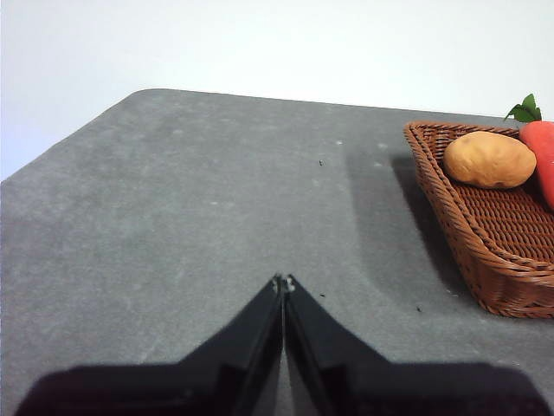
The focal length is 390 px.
Query: is the wicker basket @ (485, 252) nearer to camera compared to the surface at (408, 234)
a. No
b. Yes
Result: b.
Query: How far off is the surface at (526, 146) from whoever took this picture?
a. 23 centimeters
b. 43 centimeters
Result: b.
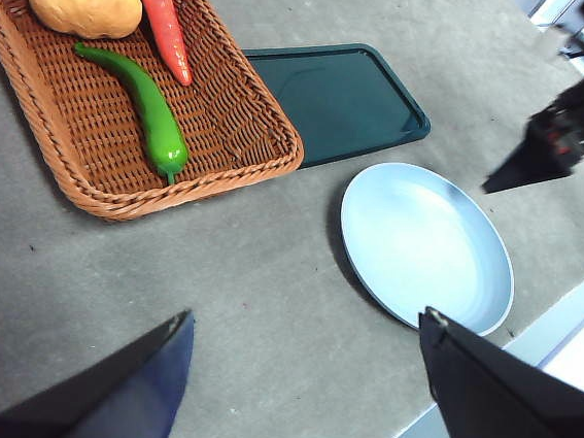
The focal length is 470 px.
Query: is the surface at (187, 394) nearer to camera compared to the red-orange fruit @ (168, 28)
a. No
b. Yes
Result: b.
Query: How far off is the surface at (420, 120) from whoever took this picture?
a. 122 centimeters
b. 60 centimeters
Result: b.
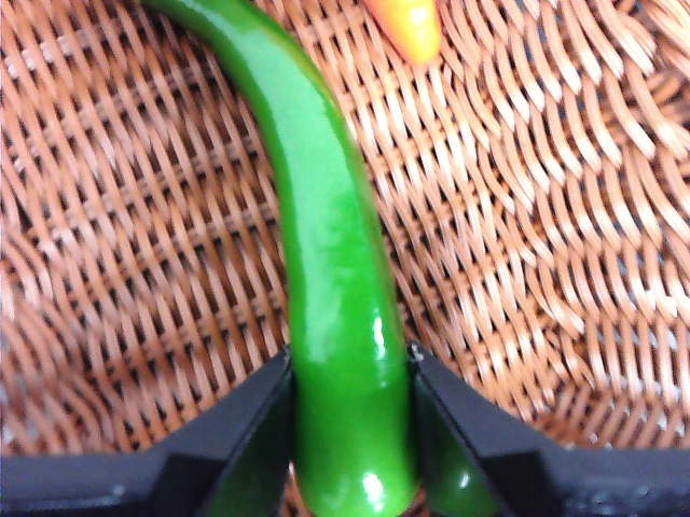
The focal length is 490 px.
Query: is the surface at (251, 268) nearer to camera compared to the long glossy green pepper @ (330, 280)
a. Yes
b. No
Result: b.
Query: How far off is the wicker basket @ (562, 217) from whoever took this picture?
a. 15 centimeters
b. 67 centimeters
c. 31 centimeters
Result: a.
